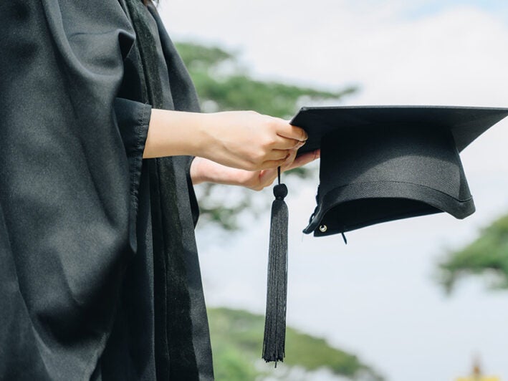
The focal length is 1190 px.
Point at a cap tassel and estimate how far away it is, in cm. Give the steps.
Location: (277, 278)
Edge pixels: (276, 365), (279, 167)
Size in pixels = sqrt((279 - 276)^2 + (365 - 167)^2) = 198 px
True size: about 21.0 cm
Depth = focal length * true size / size in pixels = 1190 * 21.0 / 198 = 126.2 cm
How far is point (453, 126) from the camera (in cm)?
134.9
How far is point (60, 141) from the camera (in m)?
1.111
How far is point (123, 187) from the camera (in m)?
1.123
